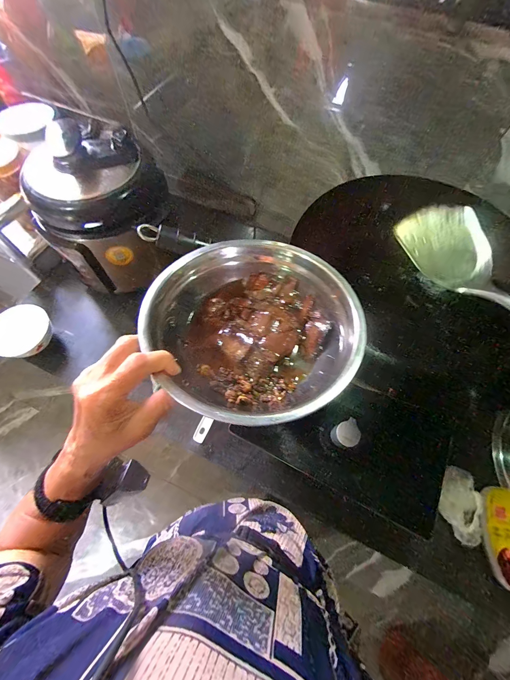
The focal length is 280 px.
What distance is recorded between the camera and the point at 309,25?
1.496 feet

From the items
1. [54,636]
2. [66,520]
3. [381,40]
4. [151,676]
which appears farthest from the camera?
[381,40]

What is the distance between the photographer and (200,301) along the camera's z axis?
0.32m

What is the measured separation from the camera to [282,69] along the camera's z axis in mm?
518

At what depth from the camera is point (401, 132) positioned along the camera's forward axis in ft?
1.72

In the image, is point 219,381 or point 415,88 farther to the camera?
point 415,88

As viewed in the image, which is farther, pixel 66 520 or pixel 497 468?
pixel 497 468

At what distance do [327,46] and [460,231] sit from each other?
0.43 metres

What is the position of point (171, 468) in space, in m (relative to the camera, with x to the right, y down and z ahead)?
(-0.348, 0.535, 1.172)

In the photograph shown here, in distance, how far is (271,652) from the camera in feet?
0.68

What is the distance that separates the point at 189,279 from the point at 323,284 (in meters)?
0.15

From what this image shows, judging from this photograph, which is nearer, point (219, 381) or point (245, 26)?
point (219, 381)

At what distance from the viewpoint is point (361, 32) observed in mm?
452

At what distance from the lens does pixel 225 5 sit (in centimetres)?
48.5

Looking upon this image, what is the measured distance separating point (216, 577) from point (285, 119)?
2.501 feet

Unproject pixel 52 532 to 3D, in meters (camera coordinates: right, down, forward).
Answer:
(-0.203, 0.192, 0.281)

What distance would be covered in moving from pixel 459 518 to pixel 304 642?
1.337ft

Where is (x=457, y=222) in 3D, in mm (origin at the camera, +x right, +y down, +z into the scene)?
(205, -119, 285)

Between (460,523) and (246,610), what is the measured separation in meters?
0.44

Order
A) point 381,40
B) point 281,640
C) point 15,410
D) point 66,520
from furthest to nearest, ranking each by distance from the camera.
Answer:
point 15,410
point 381,40
point 66,520
point 281,640

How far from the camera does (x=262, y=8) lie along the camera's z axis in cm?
47.2

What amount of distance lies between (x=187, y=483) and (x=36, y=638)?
1.08 meters

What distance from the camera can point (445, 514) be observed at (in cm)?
49.8
